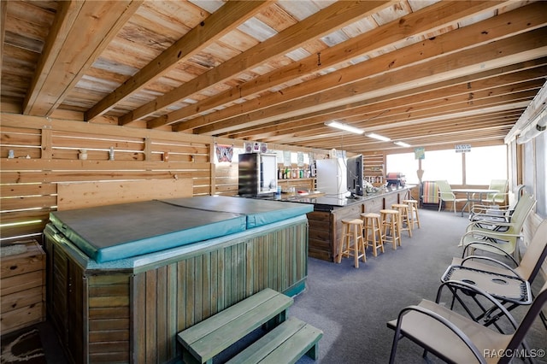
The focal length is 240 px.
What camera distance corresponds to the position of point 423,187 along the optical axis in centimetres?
1030

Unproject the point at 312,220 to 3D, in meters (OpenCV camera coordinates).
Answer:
(0.73, 0.73, 4.48)

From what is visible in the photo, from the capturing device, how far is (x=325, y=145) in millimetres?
9609

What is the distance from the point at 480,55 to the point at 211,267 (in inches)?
131

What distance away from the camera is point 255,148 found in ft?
23.6

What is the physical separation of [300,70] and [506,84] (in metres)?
2.75

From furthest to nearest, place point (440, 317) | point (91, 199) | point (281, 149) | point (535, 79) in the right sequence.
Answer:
point (281, 149) → point (91, 199) → point (535, 79) → point (440, 317)

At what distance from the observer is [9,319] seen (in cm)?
251

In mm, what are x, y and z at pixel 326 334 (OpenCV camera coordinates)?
(532, 1520, 2385)

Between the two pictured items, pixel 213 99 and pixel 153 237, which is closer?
pixel 153 237

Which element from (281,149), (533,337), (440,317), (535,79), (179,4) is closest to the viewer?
(440,317)

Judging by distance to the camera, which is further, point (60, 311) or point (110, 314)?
point (60, 311)

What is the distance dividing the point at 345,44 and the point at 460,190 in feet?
31.7

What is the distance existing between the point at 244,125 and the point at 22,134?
348 centimetres

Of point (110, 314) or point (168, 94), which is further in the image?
point (168, 94)

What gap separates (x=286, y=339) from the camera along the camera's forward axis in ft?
6.63

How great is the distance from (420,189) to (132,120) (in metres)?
11.0

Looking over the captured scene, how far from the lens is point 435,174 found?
10531mm

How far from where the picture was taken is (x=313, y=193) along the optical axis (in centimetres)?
648

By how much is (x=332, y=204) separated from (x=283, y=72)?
244 cm

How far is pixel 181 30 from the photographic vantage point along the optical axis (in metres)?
1.95

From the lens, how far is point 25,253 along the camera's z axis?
2725 millimetres

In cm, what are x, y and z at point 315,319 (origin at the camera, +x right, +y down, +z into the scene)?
(46, 151, 262)
